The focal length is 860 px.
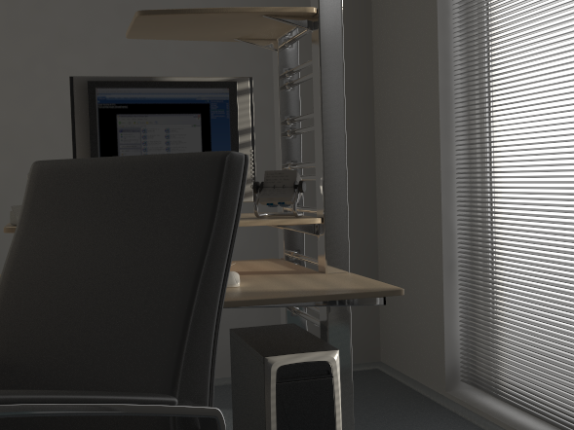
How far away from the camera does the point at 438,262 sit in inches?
147

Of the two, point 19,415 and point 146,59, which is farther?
point 146,59

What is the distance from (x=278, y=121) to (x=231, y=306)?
107cm

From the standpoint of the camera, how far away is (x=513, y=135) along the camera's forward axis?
342 centimetres

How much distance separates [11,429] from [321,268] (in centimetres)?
117

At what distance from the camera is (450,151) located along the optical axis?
12.1 ft

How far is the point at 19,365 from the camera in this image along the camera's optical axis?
1.42 metres

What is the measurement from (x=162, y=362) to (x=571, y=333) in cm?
202

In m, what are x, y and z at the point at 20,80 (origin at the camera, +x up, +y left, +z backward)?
(0.60, 1.18, -4.01)

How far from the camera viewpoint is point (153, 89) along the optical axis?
8.37 ft

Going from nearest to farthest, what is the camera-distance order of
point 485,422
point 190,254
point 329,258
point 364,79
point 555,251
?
point 190,254, point 329,258, point 555,251, point 485,422, point 364,79

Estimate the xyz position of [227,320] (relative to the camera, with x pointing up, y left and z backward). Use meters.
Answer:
(-0.52, 0.29, -4.28)

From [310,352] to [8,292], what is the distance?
90 cm

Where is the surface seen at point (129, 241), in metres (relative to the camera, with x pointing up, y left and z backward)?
(-0.04, 0.24, -1.34)

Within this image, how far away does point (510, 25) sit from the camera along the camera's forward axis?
3412mm

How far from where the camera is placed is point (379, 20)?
4312mm

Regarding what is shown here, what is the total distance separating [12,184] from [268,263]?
1.72m

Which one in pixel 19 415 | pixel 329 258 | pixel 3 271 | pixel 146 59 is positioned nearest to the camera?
pixel 19 415

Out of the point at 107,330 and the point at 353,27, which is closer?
the point at 107,330

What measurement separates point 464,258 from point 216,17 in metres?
1.67

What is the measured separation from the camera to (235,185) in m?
1.27

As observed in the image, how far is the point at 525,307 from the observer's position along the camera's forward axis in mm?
3378

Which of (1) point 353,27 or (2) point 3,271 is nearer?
(2) point 3,271
